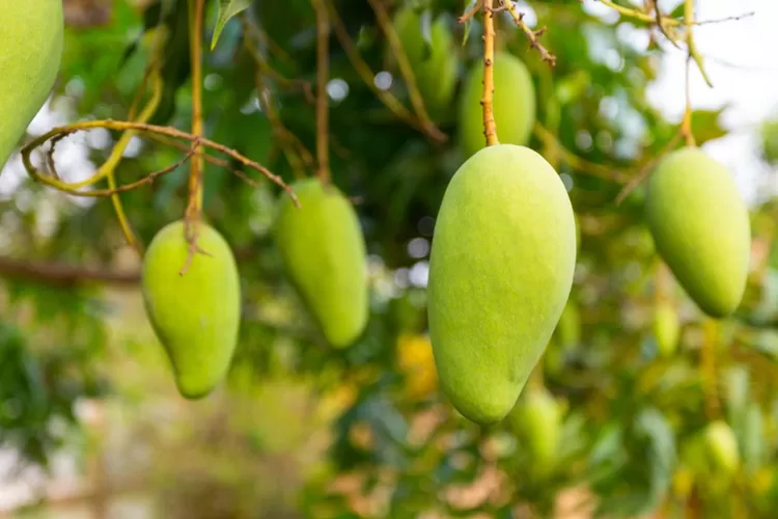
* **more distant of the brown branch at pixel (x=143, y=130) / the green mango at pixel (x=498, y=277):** the brown branch
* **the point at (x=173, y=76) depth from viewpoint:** 32.1 inches
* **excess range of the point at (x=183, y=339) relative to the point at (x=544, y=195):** 3.9 inches
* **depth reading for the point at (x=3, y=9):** 20.9 inches
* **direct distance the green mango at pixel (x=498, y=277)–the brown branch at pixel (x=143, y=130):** 8.6 inches
